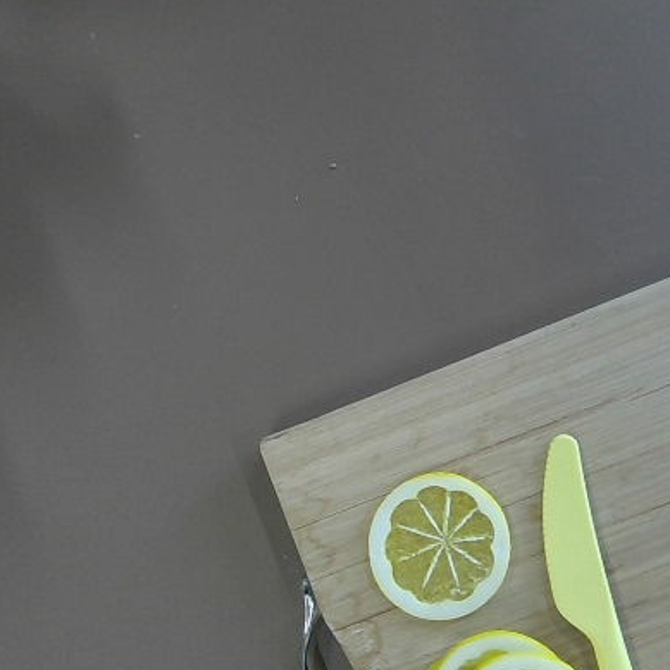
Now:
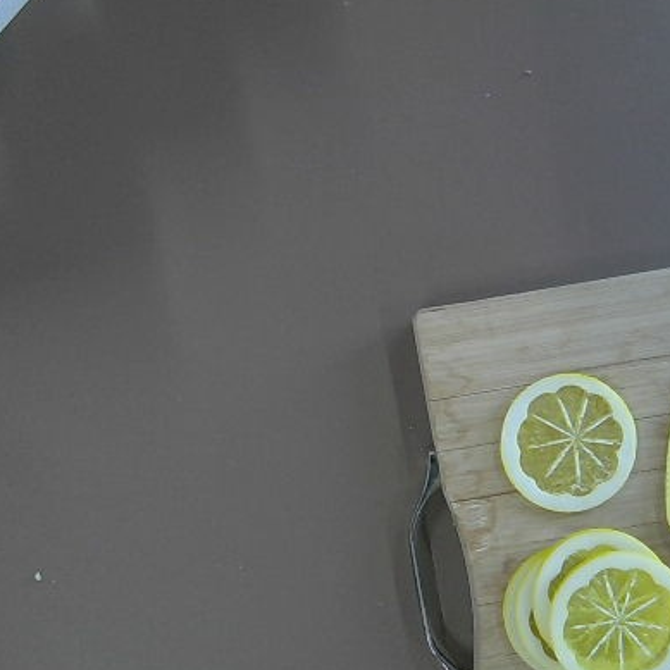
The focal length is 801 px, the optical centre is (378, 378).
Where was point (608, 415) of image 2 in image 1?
[474, 509]
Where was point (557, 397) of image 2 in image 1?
[418, 501]
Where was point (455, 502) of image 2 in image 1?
[338, 630]
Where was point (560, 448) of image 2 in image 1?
[431, 554]
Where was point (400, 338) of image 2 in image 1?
[256, 466]
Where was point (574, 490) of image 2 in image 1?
[454, 594]
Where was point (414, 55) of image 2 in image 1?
[215, 176]
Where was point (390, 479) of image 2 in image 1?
[273, 615]
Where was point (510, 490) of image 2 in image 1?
[390, 606]
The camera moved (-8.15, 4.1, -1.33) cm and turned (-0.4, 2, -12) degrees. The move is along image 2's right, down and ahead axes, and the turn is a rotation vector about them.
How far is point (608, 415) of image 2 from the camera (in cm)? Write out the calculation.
Same point in image 1: (474, 509)
Lens distortion: small
Without the rotation = (474, 509) rotated by (0.4, -2, 12) degrees = (417, 517)
Parallax in x = 417 - 608 = -191 px
Pixels from centre = 417 - 378 = 39 px
Depth = (focal length · move right - pixels from centre · move ahead) / parallax = (801 · (-8.15) - 39 · (-1.33)) / (-191) = (-6528.15 - (-51.87)) / (-191) = -6476.28 / (-191) = 33.9 cm
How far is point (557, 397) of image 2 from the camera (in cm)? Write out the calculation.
Same point in image 1: (418, 501)
Lens distortion: small
Without the rotation = (418, 501) rotated by (0.4, -2, 12) degrees = (364, 498)
Parallax in x = 364 - 557 = -193 px
Pixels from centre = 364 - 378 = -14 px
Depth = (focal length · move right - pixels from centre · move ahead) / parallax = (801 · (-8.15) - (-14) · (-1.33)) / (-193) = (-6528.15 - 18.62) / (-193) = -6546.77 / (-193) = 33.9 cm
